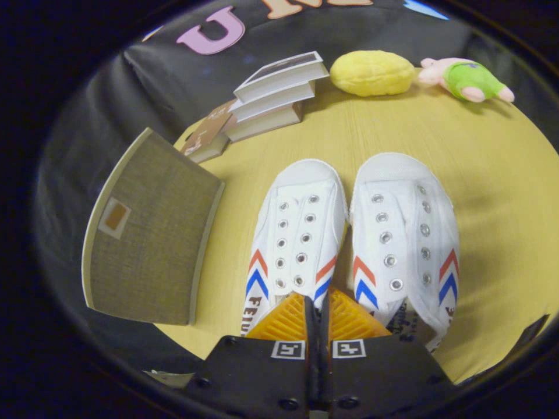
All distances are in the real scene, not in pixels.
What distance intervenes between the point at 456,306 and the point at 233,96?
1.03m

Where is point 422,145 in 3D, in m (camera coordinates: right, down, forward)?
(0.175, -0.099, 0.180)

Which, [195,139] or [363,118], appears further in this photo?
[195,139]

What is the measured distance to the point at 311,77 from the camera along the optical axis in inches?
9.91

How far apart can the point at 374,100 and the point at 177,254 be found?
43.2 cm

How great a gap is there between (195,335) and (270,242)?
234 mm

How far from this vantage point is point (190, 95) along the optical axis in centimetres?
71.7

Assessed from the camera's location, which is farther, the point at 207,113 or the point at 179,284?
the point at 207,113

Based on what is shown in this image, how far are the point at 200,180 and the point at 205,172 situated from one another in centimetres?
2.0

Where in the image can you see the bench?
(501, 192)

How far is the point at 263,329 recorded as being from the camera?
0.09 metres

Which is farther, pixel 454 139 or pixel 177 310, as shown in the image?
pixel 177 310

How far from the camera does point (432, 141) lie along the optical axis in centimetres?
17.5

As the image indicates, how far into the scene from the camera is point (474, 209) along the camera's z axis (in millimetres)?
115

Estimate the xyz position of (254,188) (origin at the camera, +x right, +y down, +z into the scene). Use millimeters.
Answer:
(-39, -36, 283)

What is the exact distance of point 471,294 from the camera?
3.29 inches

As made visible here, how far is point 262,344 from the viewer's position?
0.210ft

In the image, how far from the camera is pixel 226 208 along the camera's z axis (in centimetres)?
29.2
